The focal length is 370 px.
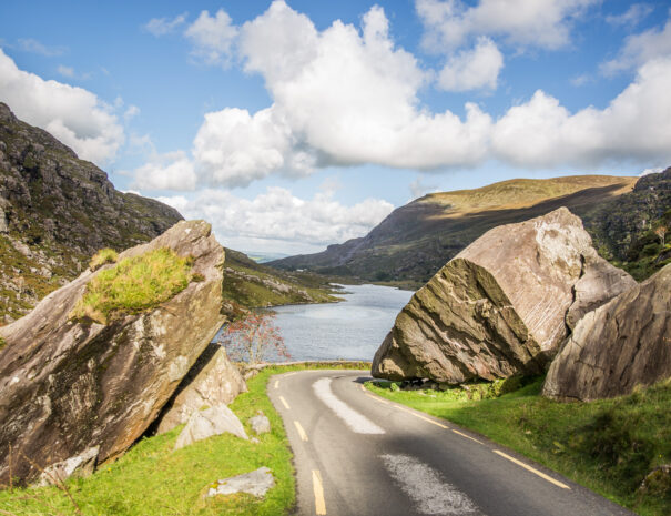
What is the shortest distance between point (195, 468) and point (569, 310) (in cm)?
1850

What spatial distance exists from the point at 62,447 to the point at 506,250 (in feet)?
71.1

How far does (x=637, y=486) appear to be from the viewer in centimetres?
807

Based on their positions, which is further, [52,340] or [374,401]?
[374,401]

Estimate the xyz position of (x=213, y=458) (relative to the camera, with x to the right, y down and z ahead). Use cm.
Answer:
(-328, 540, 996)

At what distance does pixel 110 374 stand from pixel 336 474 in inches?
347

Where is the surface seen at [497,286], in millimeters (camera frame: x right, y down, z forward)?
(8713, 1552, 19906)

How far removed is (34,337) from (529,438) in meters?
17.8

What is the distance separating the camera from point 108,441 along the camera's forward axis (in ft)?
41.7

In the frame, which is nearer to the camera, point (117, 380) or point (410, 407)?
point (117, 380)

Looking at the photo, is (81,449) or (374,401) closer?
(81,449)

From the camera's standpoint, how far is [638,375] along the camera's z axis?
39.2 ft

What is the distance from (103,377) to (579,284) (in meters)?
22.5

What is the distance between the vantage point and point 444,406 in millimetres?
17953

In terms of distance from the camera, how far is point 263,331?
178 ft

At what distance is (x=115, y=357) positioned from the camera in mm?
13281

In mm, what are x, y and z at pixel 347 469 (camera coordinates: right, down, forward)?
(324, 5628, 9828)

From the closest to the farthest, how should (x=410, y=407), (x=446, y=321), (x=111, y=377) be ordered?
1. (x=111, y=377)
2. (x=410, y=407)
3. (x=446, y=321)

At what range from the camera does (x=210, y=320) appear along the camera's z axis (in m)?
16.7

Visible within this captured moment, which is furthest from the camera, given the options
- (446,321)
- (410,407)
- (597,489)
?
(446,321)

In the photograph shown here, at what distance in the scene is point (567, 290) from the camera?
65.4 feet

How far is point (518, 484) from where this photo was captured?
859 centimetres

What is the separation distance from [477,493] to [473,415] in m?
7.50
